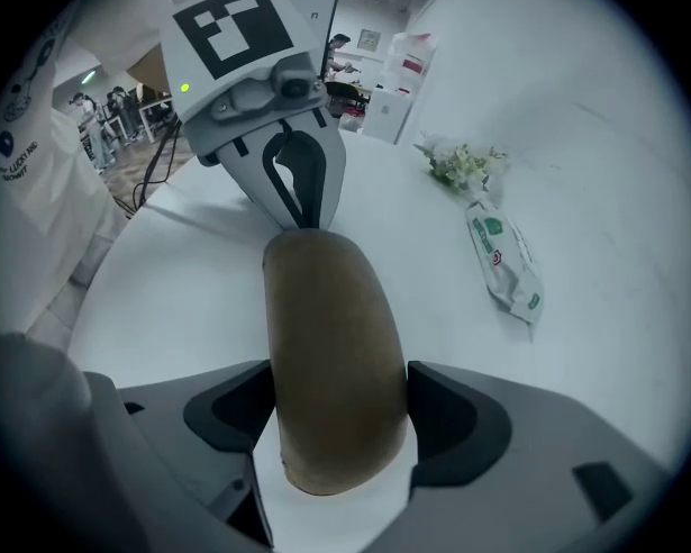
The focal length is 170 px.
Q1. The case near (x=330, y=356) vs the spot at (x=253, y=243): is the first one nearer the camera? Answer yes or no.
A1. Yes

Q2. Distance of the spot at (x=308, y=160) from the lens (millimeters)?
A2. ~124 mm

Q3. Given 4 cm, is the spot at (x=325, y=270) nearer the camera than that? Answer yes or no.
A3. No

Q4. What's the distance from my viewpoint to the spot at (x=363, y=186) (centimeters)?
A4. ~22.9 cm

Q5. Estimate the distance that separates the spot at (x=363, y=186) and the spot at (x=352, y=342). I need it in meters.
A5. ~0.222 m

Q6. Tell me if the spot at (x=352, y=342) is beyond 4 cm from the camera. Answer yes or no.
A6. Yes

